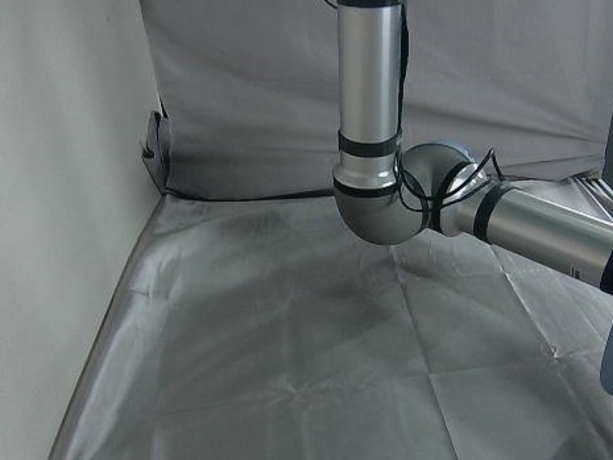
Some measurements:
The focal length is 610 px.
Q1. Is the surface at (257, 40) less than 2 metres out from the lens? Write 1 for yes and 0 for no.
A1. 1

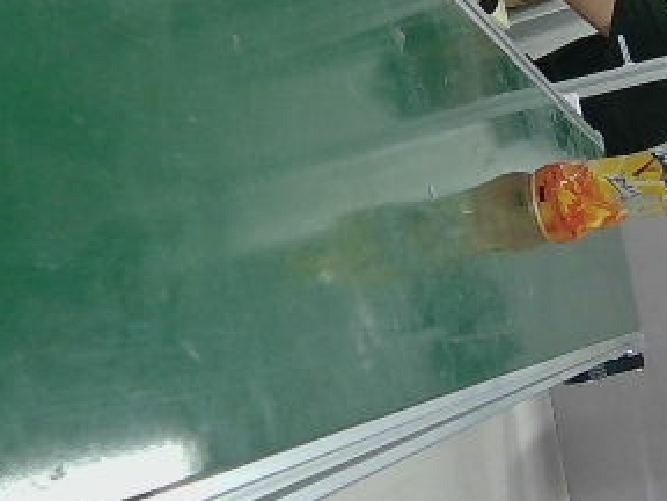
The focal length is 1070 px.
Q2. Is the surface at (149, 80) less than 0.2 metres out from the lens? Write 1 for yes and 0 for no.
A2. 0

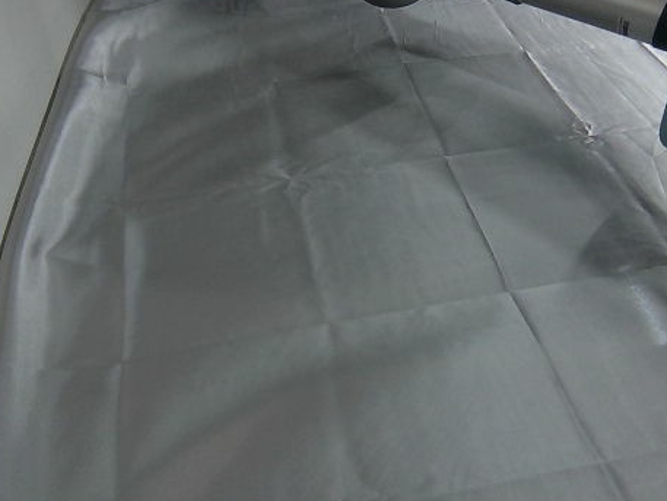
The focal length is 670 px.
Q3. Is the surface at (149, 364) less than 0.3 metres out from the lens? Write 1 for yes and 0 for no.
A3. 0

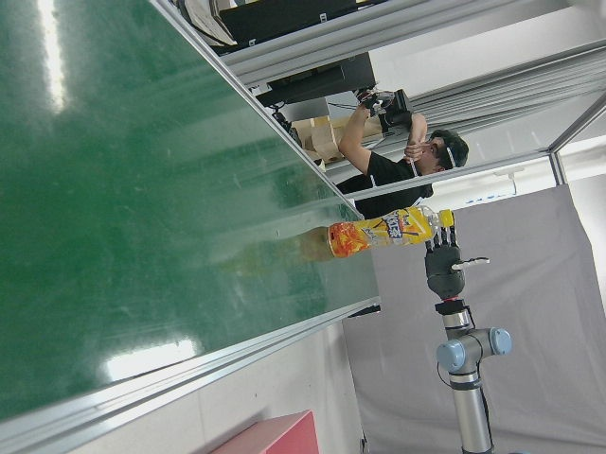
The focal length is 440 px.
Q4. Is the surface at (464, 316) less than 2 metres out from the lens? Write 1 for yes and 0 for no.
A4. 1

